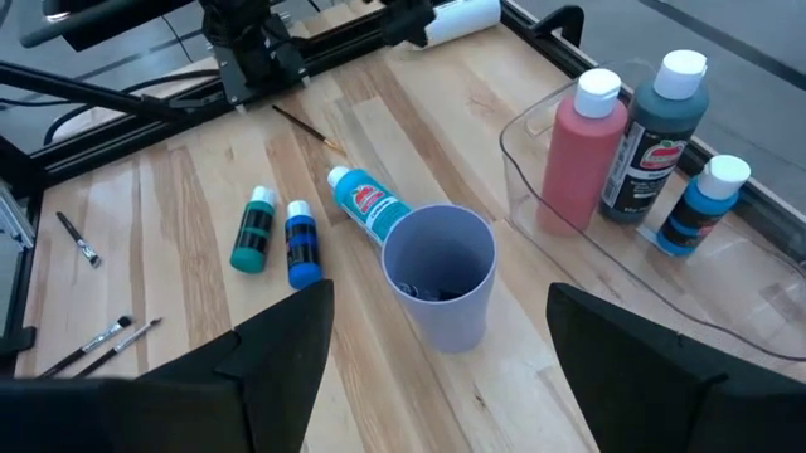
Query: Looking at this frame, how far are the fingertips from the tub at (x=705, y=313) in centimetres? Round it.
Result: 34
Query: Please tell me the depth of the cup at (x=438, y=277) as seen from the camera. (in centimetres) Round it.
Result: 35
